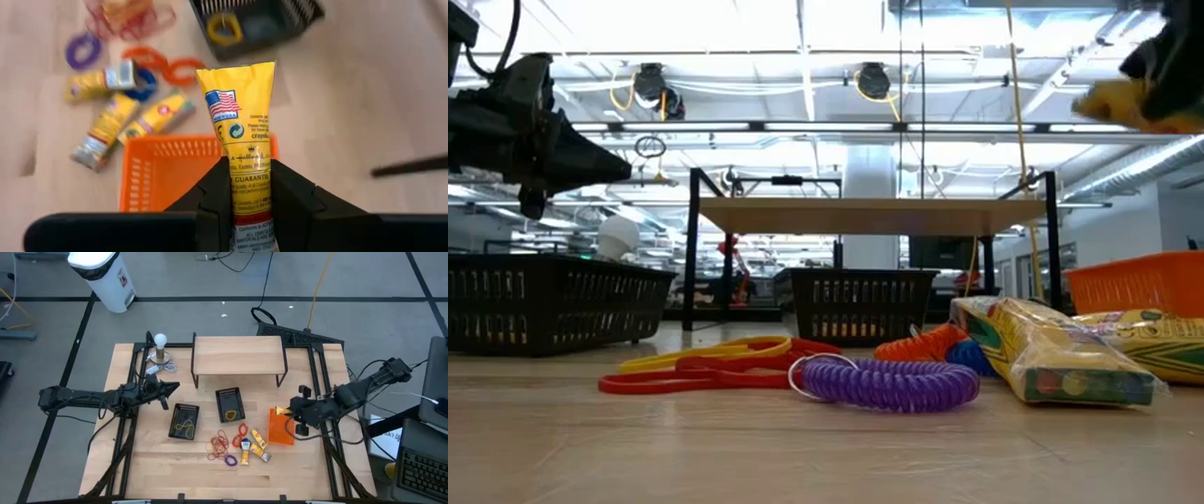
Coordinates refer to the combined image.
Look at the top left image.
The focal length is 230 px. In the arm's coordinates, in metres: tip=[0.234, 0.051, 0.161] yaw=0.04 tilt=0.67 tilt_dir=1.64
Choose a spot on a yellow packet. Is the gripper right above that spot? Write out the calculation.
Yellow packet: pixel (241, 119)
Spot straight below the gripper: (247, 165)
Gap right in the image ≈ -0.003 m
Gap up in the image ≈ 0.015 m
Image right, in the arm's axes = (cos(yaw), sin(yaw)) = (cos(0.04), sin(0.04)) = (0.999, 0.040)
Image up, in the arm's axes = (-sin(yaw), cos(yaw)) = (-0.040, 0.999)
Move = gap right * image right + gap up * image up = -0.003 * (0.999, 0.040) + 0.015 * (-0.040, 0.999) = (-0.004, 0.015) m
Goal = tip + move = (0.234, 0.051) + (-0.004, 0.015) = (0.230, 0.066) m
Distance to move = sqrt((-0.004)^2 + 0.015^2) = 0.016 m
Lined up (within 0.02 m)? 0.016 < 0.02, so yes
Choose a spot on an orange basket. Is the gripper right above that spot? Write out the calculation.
Orange basket: pixel (168, 174)
Spot straight below the gripper: (247, 165)
Gap right in the image ≈ -0.084 m
Gap up in the image ≈ 0.012 m (as if seen from straight overhead; perspective puts the point's pixel below the landing spot)
Image right, in the arm's axes = (cos(yaw), sin(yaw)) = (cos(0.04), sin(0.04)) = (0.999, 0.040)
Image up, in the arm's axes = (-sin(yaw), cos(yaw)) = (-0.040, 0.999)
Move = gap right * image right + gap up * image up = -0.084 * (0.999, 0.040) + 0.012 * (-0.040, 0.999) = (-0.084, 0.009) m
Goal = tip + move = (0.234, 0.051) + (-0.084, 0.009) = (0.150, 0.060) m
Distance to move = sqrt((-0.084)^2 + 0.009^2) = 0.084 m
Lined up (within 0.02 m)? 0.084 >= 0.02, so no
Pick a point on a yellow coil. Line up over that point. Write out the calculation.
Yellow coil: pixel (225, 26)
Spot straight below the gripper: (247, 165)
Gap right in the image ≈ -0.015 m
Gap up in the image ≈ 0.226 m
Image right, in the arm's axes = (cos(yaw), sin(yaw)) = (cos(0.04), sin(0.04)) = (0.999, 0.040)
Image up, in the arm's axes = (-sin(yaw), cos(yaw)) = (-0.040, 0.999)
Move = gap right * image right + gap up * image up = -0.015 * (0.999, 0.040) + 0.226 * (-0.040, 0.999) = (-0.024, 0.225) m
Goal = tip + move = (0.234, 0.051) + (-0.024, 0.225) = (0.210, 0.276) m
Distance to move = sqrt((-0.024)^2 + 0.225^2) = 0.226 m
Lined up to begin with (within 0.02 m)? 0.226 >= 0.02, so no
